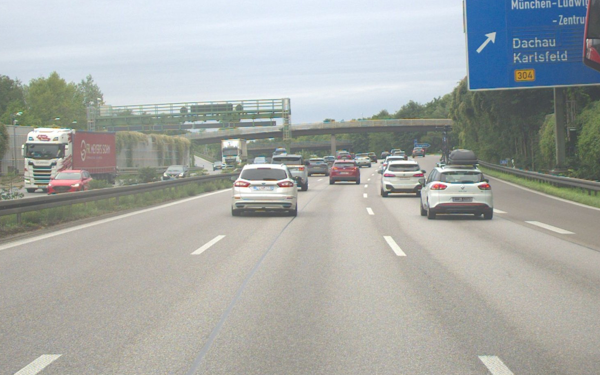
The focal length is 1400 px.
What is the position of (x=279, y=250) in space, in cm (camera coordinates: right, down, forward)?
(-36, 109, 2456)

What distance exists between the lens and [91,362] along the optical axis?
1053 cm

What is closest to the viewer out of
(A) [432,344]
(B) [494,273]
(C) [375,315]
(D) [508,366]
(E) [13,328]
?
(D) [508,366]

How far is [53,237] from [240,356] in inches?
690

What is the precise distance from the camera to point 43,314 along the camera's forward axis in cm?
1376

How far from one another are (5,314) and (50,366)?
152 inches

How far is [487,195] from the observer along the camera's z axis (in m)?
35.3

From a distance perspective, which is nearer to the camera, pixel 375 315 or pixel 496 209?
pixel 375 315

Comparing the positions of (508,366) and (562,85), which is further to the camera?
(562,85)

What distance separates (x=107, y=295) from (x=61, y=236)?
12.8 metres

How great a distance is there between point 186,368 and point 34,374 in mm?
1141

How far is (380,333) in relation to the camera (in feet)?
41.5

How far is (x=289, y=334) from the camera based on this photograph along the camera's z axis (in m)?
12.6

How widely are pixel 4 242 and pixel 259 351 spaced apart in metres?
15.5

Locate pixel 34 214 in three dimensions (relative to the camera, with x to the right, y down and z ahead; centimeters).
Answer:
(-583, 59, 3084)

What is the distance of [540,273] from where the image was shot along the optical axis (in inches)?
768

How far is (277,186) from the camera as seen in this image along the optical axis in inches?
1459

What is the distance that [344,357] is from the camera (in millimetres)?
11194

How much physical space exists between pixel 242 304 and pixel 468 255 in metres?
8.87

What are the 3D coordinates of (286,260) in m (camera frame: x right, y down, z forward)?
(-0.21, 1.14, 21.96)

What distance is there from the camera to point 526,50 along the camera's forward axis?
72618 mm

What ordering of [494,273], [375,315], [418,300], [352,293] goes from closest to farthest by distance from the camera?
[375,315], [418,300], [352,293], [494,273]

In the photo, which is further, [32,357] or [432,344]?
[432,344]
